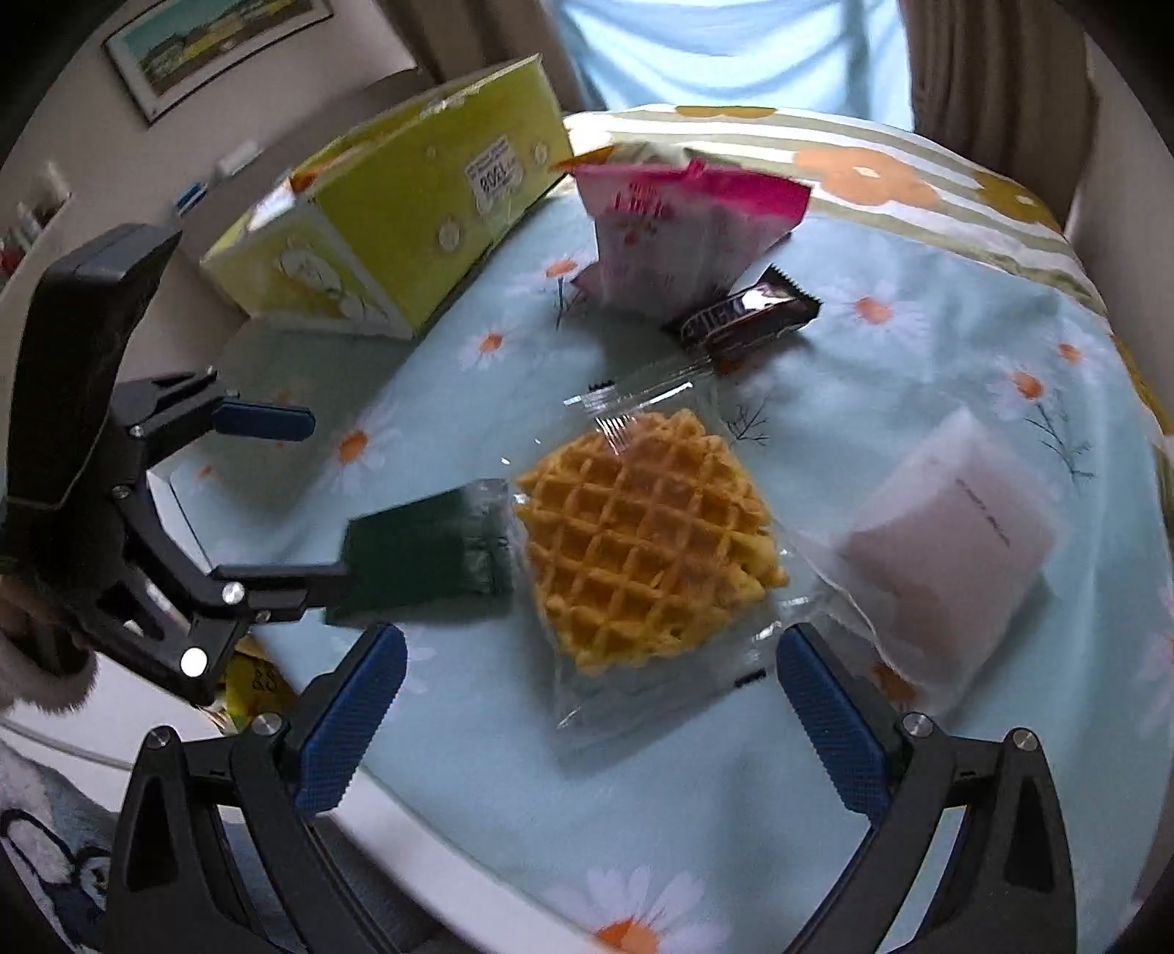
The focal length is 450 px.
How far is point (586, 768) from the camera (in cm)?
13.1
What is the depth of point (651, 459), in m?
0.150
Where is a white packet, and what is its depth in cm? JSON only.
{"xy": [947, 548], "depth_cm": 10.5}
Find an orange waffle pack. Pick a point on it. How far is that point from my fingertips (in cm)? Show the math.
Where the fingertips would meet: pixel (590, 625), depth ≈ 12.9 cm
Orange waffle pack: pixel (650, 548), depth ≈ 13.9 cm
Ahead = object depth − fingertip depth = 13.9 − 12.9 = 1.0 cm
Right of the fingertips ≈ 1.9 cm
Down from the fingertips ≈ -2.2 cm
Distance = √(ahead² + right² + down²) = √(1.0² + 1.9² + (-2.2)²) = 3.1 cm
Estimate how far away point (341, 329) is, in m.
0.286
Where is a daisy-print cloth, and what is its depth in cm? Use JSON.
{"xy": [703, 833], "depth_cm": 11.1}
